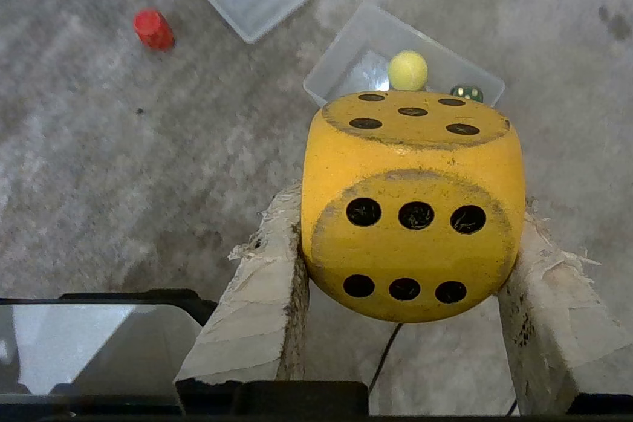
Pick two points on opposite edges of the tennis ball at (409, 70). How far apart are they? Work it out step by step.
Physical span ~ 6.3 cm
Endpoints: (388, 70), (427, 70)
Span in pixels = 427 - 388 = 39 px
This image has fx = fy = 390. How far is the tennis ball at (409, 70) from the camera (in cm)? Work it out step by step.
Distance = focal length * physical span / span in pixels = 390 * 6.3 / 39 = 63.0 cm
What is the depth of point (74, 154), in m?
0.69
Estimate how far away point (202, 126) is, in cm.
68.6
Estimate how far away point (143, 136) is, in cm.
68.9
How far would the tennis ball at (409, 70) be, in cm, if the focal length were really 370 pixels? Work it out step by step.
Distance = focal length * physical span / span in pixels = 370 * 6.3 / 39 = 59.8 cm
